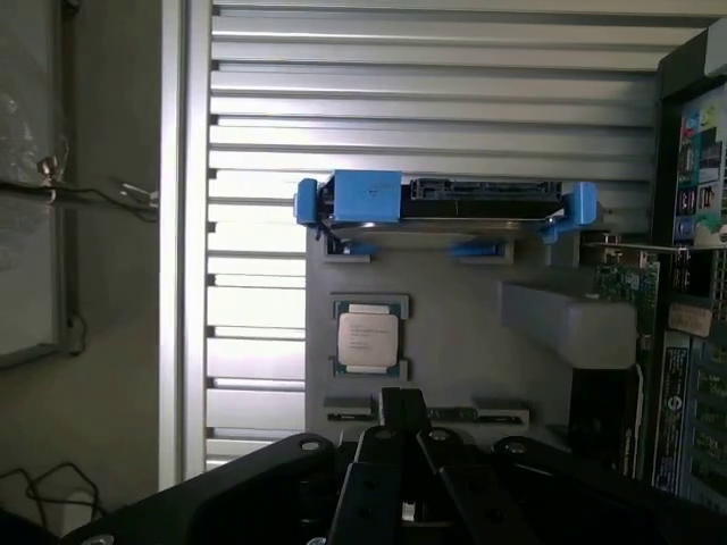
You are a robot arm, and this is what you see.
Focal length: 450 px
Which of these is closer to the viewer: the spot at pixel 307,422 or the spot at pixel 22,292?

the spot at pixel 307,422

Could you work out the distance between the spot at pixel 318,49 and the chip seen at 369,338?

8.5 inches

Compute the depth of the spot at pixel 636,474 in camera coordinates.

10.2 inches

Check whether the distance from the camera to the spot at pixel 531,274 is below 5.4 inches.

no

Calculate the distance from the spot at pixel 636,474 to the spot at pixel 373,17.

13.7 inches

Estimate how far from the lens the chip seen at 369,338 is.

12.5 inches

